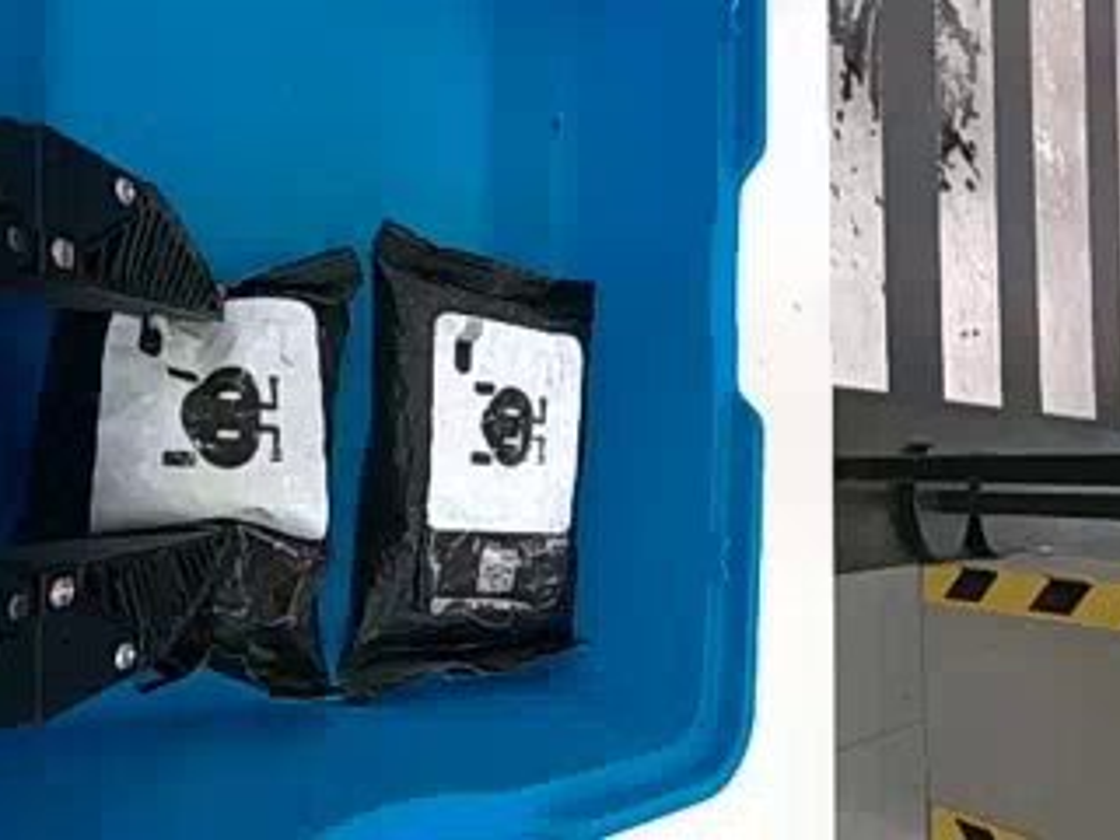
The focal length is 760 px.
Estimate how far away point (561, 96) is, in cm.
28.2
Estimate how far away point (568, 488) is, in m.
0.25
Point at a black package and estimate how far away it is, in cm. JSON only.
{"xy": [463, 582], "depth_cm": 23.0}
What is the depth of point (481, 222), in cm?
27.2
